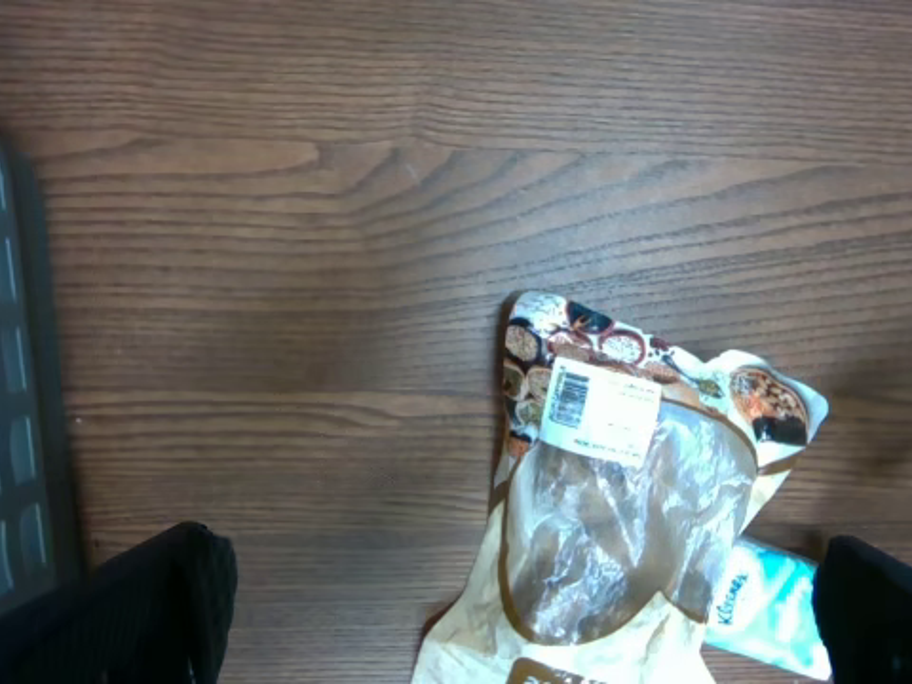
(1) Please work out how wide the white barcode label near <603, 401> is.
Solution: 1.9 inches
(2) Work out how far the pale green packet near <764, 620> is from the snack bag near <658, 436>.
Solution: 4.7 inches
